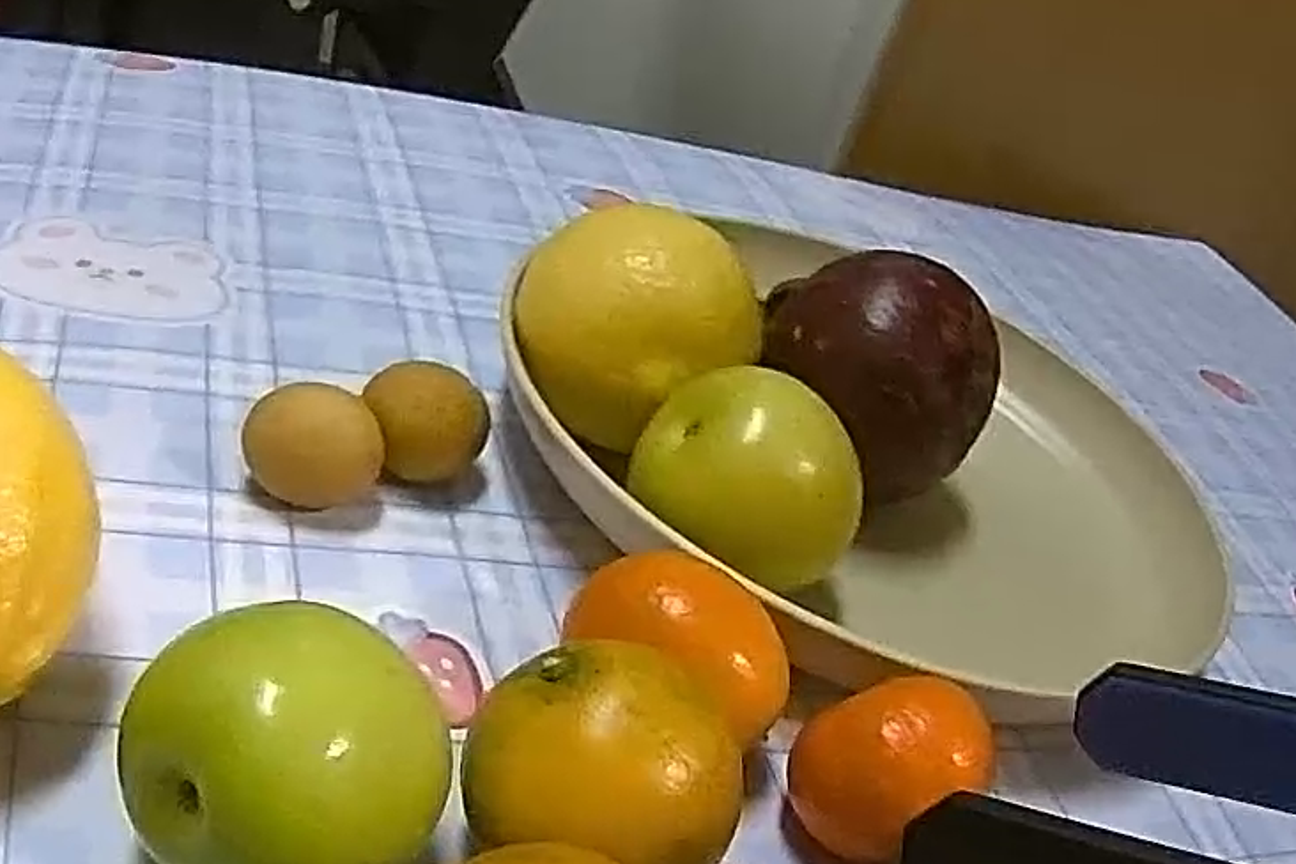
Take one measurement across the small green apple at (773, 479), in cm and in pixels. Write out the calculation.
True span ~ 4.6 cm
Edges: (650, 418), (860, 523)
Apparent span = sqrt((860 - 650)**2 + (523 - 418)**2) = 235 px
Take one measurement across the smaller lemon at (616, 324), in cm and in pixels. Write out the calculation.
True span ~ 5.3 cm
Edges: (536, 384), (729, 241)
Apparent span = sqrt((729 - 536)**2 + (384 - 241)**2) = 240 px
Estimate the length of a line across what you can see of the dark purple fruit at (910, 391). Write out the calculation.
True span ~ 5.5 cm
Edges: (827, 263), (959, 466)
Apparent span = sqrt((959 - 827)**2 + (466 - 263)**2) = 242 px
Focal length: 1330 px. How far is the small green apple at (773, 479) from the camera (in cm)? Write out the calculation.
Distance from the camera = focal length * true span / apparent span = 1330 * 4.6 / 235 = 26.0 cm
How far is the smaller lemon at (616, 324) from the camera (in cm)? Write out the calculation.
Distance from the camera = focal length * true span / apparent span = 1330 * 5.3 / 240 = 29.4 cm
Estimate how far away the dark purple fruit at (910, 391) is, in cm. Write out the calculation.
Distance from the camera = focal length * true span / apparent span = 1330 * 5.5 / 242 = 30.2 cm
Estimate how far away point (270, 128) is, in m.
0.408
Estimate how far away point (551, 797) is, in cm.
18.3
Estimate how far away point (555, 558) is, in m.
0.271
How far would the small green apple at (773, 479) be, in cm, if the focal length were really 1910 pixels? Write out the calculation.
Distance from the camera = focal length * true span / apparent span = 1910 * 4.6 / 235 = 37.4 cm
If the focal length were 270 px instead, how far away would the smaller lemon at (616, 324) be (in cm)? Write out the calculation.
Distance from the camera = focal length * true span / apparent span = 270 * 5.3 / 240 = 6.0 cm
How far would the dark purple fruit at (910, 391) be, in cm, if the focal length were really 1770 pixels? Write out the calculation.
Distance from the camera = focal length * true span / apparent span = 1770 * 5.5 / 242 = 40.2 cm
